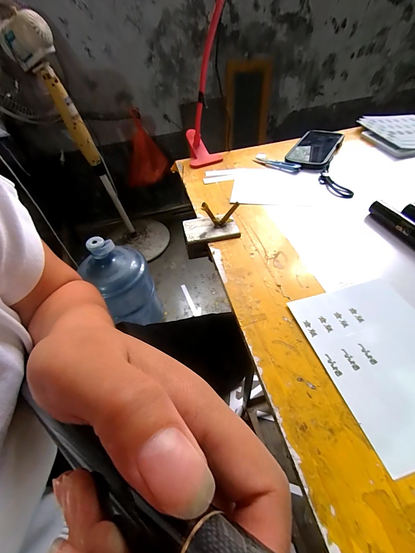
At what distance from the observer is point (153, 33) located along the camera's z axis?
1.079m

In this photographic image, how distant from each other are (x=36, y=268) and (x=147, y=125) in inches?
51.98

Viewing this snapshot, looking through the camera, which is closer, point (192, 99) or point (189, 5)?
point (189, 5)

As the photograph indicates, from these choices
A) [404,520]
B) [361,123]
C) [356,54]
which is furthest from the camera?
[356,54]

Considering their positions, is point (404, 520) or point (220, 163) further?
point (220, 163)

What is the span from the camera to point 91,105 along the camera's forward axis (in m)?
1.132

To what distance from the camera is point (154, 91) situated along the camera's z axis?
3.968ft

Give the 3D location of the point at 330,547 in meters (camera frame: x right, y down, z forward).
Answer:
(0.082, 0.179, 0.162)

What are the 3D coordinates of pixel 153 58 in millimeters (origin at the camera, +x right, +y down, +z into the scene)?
(-247, -993, 1136)

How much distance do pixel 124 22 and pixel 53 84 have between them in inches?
18.17

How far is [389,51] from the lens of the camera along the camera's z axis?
4.658 ft

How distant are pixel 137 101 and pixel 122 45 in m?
0.204

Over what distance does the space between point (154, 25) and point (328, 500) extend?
61.04 inches

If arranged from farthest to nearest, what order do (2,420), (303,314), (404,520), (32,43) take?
(32,43) > (303,314) > (2,420) > (404,520)

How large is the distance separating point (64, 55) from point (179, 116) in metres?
0.527

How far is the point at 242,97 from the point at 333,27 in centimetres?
57.1

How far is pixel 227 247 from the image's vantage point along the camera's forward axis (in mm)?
360

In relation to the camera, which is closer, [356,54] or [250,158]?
[250,158]

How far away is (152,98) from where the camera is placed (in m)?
1.226

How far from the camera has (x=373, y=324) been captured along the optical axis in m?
0.263

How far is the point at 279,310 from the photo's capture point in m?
0.283

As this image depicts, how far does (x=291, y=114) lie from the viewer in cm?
142.7

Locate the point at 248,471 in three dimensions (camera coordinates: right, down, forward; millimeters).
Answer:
(13, 63, 80)
